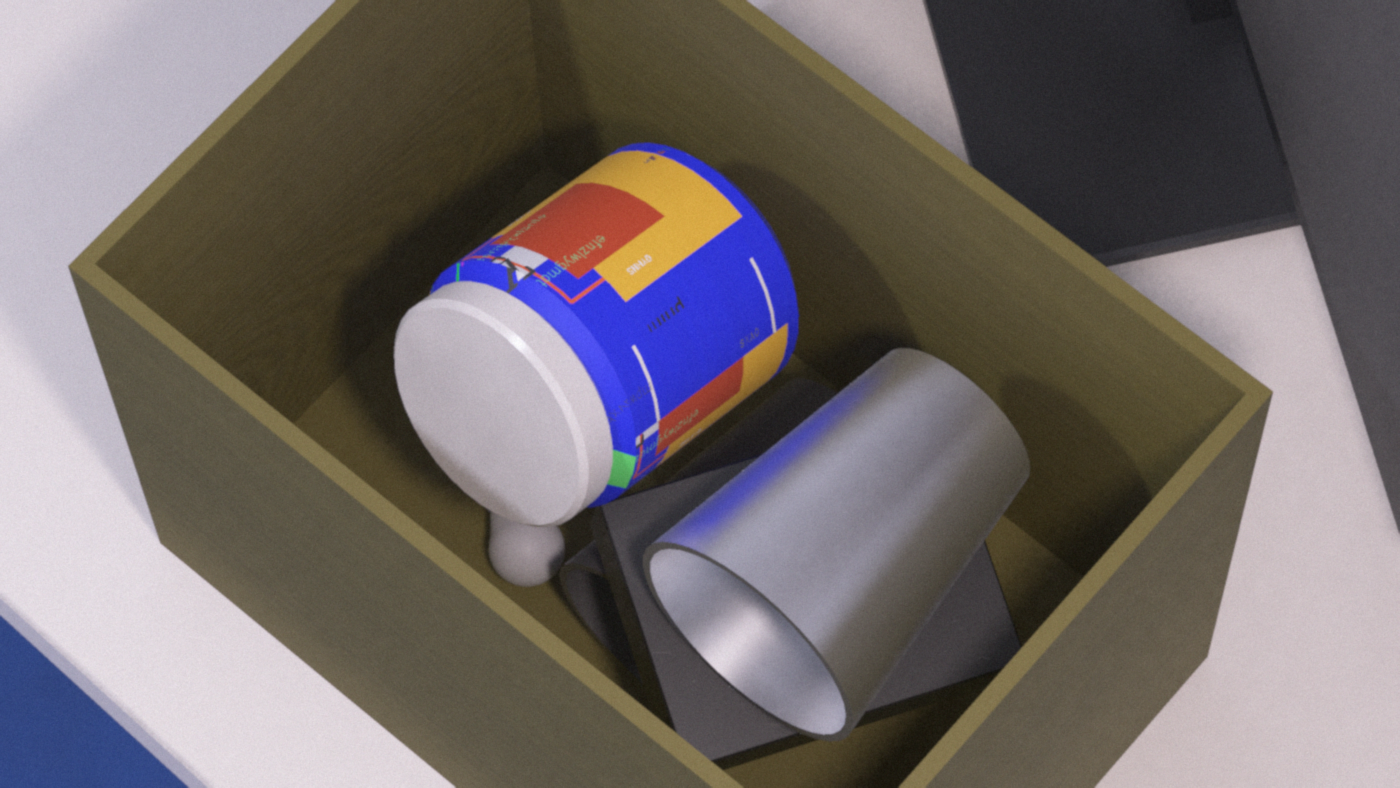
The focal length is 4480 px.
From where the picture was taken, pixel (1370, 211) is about 1.36 meters away.
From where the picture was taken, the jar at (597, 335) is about 1.36 meters away.
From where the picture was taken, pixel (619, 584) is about 1.41 meters away.
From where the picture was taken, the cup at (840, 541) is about 1.33 meters away.
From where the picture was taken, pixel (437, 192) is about 1.53 meters away.
